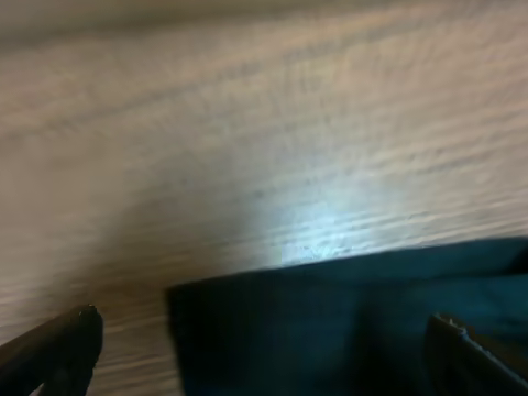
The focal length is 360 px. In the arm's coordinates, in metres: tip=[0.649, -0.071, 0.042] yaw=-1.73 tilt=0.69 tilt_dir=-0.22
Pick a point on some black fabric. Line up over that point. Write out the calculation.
Black fabric: at (301, 330)
Where the gripper would land: (256, 312)
Offset right in the image ≈ 0.017 m
Offset up in the image ≈ -0.006 m
Image right, in the arm's axes = (cos(yaw), sin(yaw)) = (cos(-1.73), sin(-1.73)) = (-0.159, -0.987)
Image up, in the arm's axes = (-sin(yaw), cos(yaw)) = (0.987, -0.159)
Move = offset right · image right + offset up · image up = 0.017 · (-0.159, -0.987) + (-0.006) · (0.987, -0.159) = (-0.009, -0.016) m
Goal = tip + move = (0.649, -0.071) + (-0.009, -0.016) = (0.640, -0.087) m
Distance to move = √((-0.009)² + (-0.016)²) = 0.018 m
Already lined up (within 0.02 m)? 0.018 < 0.02, so yes
